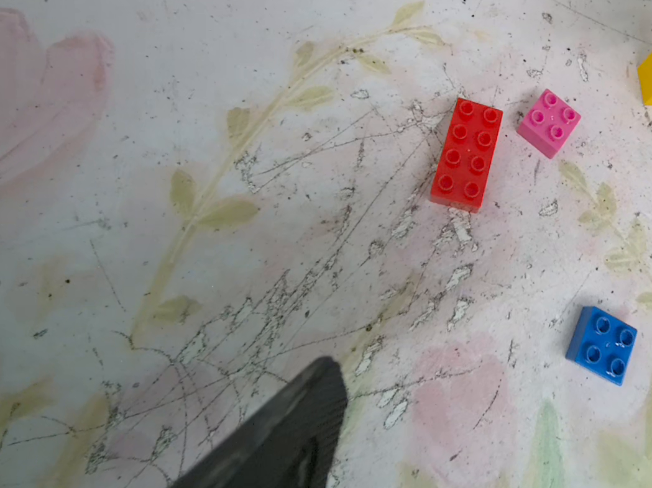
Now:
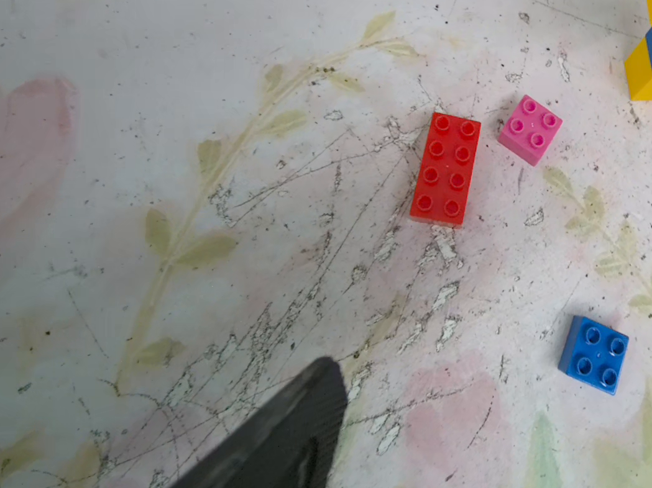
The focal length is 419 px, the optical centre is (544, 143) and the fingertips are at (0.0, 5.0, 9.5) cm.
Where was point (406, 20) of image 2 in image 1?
[435, 10]
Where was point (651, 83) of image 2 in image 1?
out of view
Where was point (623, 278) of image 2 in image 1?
[632, 274]
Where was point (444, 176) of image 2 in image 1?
[466, 159]
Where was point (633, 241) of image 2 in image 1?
[643, 239]
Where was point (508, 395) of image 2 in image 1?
[516, 380]
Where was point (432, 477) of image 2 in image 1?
[436, 455]
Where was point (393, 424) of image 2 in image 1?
[401, 399]
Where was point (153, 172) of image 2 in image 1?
[182, 134]
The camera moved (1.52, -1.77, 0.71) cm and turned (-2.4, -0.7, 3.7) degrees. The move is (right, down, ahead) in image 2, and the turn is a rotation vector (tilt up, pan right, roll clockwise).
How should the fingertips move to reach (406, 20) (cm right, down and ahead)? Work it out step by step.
In image 1: (435, 10)
Lens distortion: small
With the camera's turn undone = (435, 10) rotated by (2.4, 0.7, -3.7) degrees = (430, -2)
Disparity in x = 430 - 406 = 24 px
Pixels from centre = 430 - 544 = -114 px
Depth = (focal length * move right - pixels from centre * move ahead) / disparity = (419 * 1.52 - (-114) * 0.71) / 24 = (636.88 - (-80.94)) / 24 = 717.82 / 24 = 29.9 cm
Right of the camera ~ -9.8 cm
Down from the camera ~ -8.3 cm
Offset = (right, down, depth) - fingertips = (-9.8, -8.3, 29.9) - (0.0, 5.0, 9.5) = (-9.8, -13.3, 20.4) cm
Between the fingers? no
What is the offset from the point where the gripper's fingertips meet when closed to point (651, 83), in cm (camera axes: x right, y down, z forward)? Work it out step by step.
In image 1: out of view, so can't triangulate
Depth ~ 30.1 cm
Right of the camera ~ 7.7 cm
Down from the camera ~ -4.0 cm
Offset = (right, down, depth) - fingertips = (7.7, -4.0, 30.1) - (0.0, 5.0, 9.5) = (7.7, -9.0, 20.6) cm
Between the fingers? no
